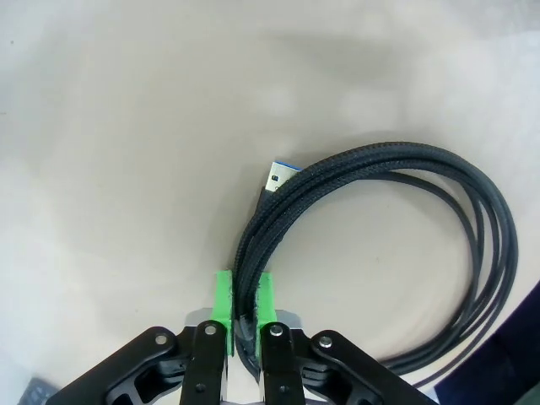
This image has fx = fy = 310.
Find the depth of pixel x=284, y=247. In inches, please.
That's 5.8 in.

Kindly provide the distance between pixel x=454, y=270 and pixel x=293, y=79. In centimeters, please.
Around 14.3 cm.

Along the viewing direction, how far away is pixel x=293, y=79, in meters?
It's 0.117 m away.

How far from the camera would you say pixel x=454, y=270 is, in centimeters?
Around 16.1 cm.

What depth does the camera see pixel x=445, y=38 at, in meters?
Approximately 0.108 m.

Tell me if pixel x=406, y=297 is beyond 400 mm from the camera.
No.

